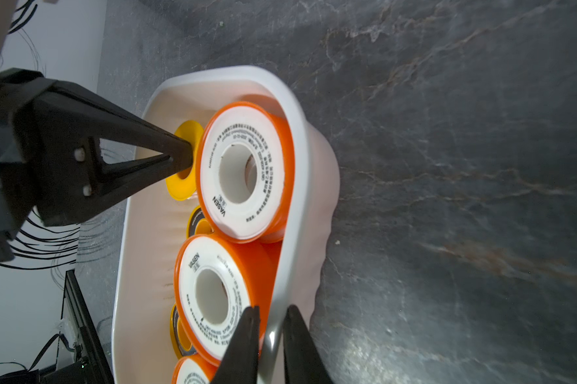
Splitting the image down the middle, would the right piece hold more or less of the white rectangular plastic tub near x=189, y=96 than the left piece?
Answer:
Less
If the photo is cropped starting at the lower edge, would the round all-yellow spool near x=180, y=182 be removed before the orange spool near x=223, y=272?
Answer:
No
If the gripper slid straight sideways into the round all-yellow spool near x=180, y=182, which side of the round all-yellow spool near x=180, y=182, as the camera sees it, would take the hit, right or left?
Answer:
Right
